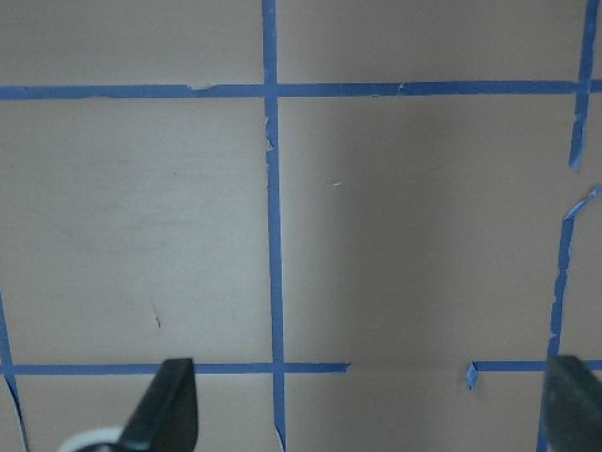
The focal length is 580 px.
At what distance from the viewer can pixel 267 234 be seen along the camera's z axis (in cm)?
47.3

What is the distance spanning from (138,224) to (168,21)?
6.21 inches

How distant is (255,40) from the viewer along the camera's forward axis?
0.435m

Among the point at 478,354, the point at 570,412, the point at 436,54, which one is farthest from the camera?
the point at 478,354

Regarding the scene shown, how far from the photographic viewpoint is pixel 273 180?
461 mm

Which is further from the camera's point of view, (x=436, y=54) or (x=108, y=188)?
(x=108, y=188)

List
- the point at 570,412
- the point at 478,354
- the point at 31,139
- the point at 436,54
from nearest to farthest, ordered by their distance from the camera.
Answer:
the point at 570,412
the point at 436,54
the point at 31,139
the point at 478,354

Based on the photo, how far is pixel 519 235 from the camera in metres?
0.465

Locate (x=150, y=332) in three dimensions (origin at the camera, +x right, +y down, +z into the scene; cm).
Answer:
(-12.8, 9.0, 49.9)

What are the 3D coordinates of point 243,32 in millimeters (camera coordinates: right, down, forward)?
(-42, -143, 434)

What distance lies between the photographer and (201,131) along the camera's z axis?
0.453m

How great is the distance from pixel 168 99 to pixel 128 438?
1.220 ft

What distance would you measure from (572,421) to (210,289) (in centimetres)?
38.7

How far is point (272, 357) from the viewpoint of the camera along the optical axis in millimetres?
503

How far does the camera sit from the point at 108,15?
1.429ft

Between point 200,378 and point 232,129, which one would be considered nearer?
point 232,129

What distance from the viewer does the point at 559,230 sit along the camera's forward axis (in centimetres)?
46.2

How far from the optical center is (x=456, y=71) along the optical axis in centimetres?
43.3

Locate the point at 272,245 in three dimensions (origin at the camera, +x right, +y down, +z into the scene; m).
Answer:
(-0.023, 0.016, 0.475)

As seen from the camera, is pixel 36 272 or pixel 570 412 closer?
pixel 570 412

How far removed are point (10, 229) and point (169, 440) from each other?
41.9 centimetres

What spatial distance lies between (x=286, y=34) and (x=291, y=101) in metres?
0.049

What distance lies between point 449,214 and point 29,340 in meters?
0.372
